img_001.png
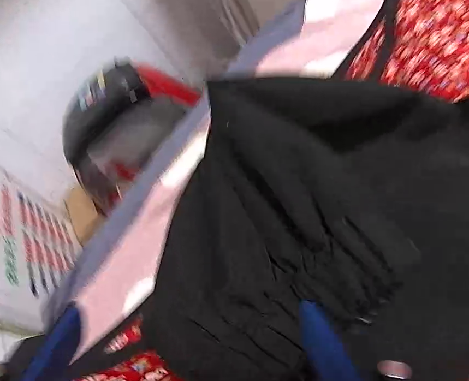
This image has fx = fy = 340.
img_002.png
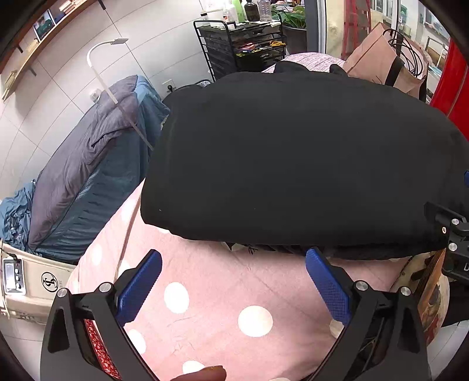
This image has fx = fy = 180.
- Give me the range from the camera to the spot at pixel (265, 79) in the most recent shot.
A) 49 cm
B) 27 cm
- B
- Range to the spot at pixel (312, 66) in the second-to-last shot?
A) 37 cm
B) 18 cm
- A
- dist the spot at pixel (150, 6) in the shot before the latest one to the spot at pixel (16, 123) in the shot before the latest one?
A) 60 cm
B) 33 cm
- A
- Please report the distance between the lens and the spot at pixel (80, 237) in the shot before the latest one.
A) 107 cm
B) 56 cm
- A
